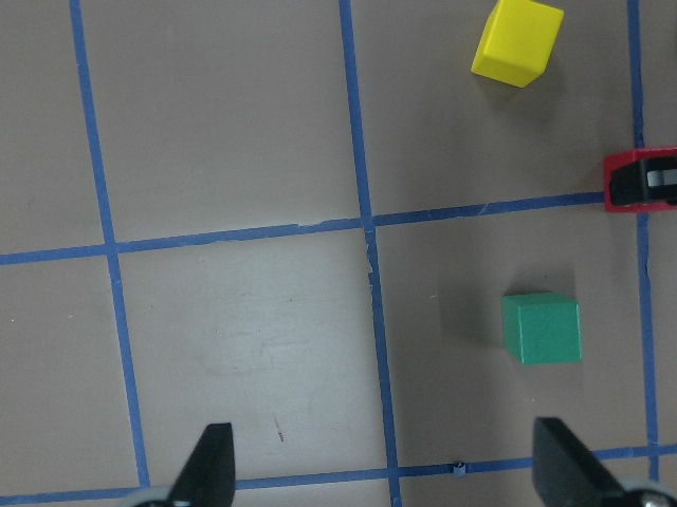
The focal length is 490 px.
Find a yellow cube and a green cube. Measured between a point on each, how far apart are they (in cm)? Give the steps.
Yellow cube: at (523, 26), depth ≈ 37.7 cm
Green cube: at (542, 322), depth ≈ 39.8 cm
Offset across the image ≈ 23.2 cm
Depth offset = 39.8 - 37.7 = 2.1 cm
Straight-line distance = √(offset across the image² + depth offset²) = √(23.2² + 2.1²) = 23.3 cm
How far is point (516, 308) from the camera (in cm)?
40.6
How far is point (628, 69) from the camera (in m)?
0.423
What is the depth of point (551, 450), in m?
0.132
